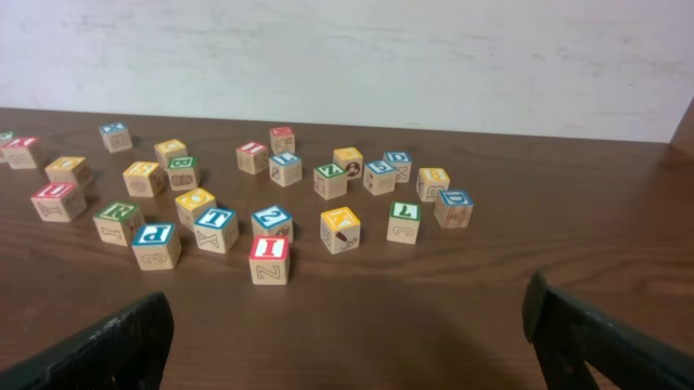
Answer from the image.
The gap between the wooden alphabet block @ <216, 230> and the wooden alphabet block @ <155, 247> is 1.3 cm.
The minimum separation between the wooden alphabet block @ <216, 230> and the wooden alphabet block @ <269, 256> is 3.6 cm.
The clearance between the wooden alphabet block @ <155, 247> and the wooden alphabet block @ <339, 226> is 12.9 cm.
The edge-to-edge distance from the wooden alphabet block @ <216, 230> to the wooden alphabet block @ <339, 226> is 8.0 cm.
